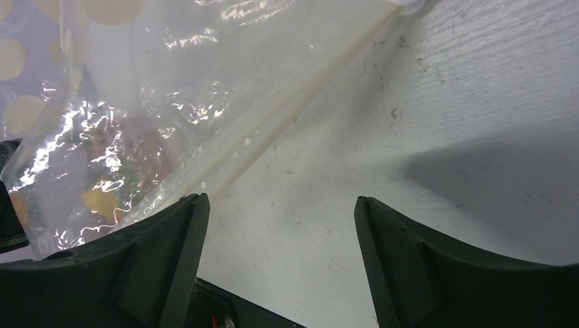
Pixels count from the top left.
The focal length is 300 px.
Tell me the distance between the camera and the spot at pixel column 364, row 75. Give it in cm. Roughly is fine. 16 cm
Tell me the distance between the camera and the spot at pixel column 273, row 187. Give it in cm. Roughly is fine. 26 cm
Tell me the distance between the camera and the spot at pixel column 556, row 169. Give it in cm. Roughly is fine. 11 cm
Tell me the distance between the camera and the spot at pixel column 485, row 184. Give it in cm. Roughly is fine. 13 cm
